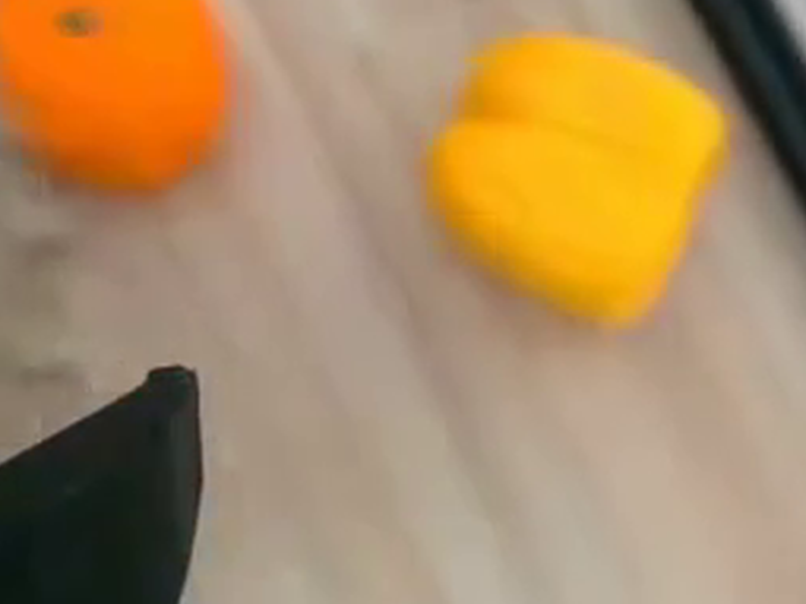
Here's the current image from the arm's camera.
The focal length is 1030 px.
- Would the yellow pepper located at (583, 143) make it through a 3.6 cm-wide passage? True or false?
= False
